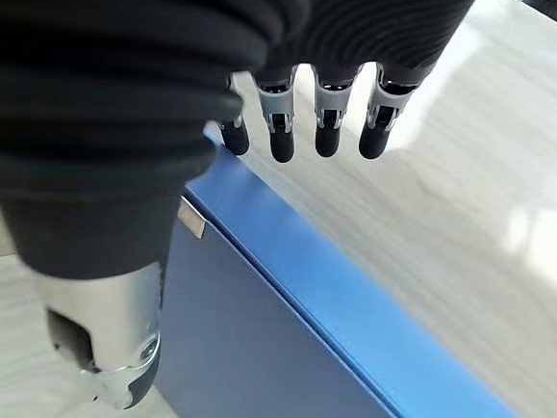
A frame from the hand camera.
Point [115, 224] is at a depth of 2 in.
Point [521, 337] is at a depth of 9 in.
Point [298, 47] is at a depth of 3 in.
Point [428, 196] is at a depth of 9 in.
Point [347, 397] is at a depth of 5 in.
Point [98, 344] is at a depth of 3 in.
